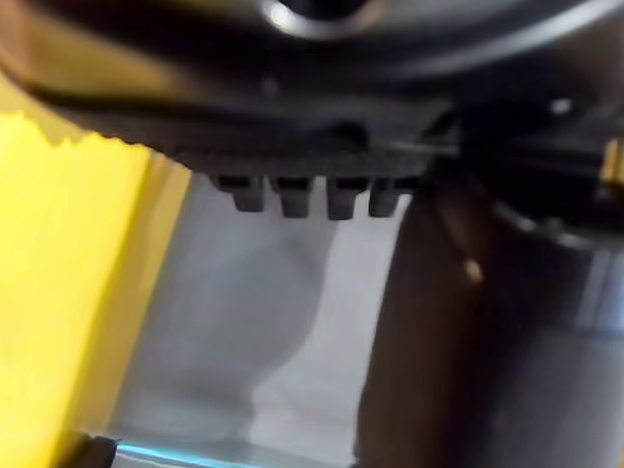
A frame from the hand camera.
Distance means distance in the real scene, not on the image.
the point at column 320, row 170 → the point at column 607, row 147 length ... 45 millimetres
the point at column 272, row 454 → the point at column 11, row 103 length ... 711 millimetres
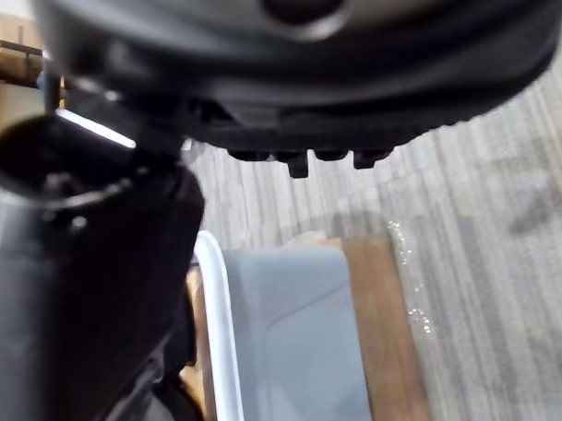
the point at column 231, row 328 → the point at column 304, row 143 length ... 372 millimetres
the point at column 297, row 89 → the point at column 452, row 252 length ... 681 millimetres
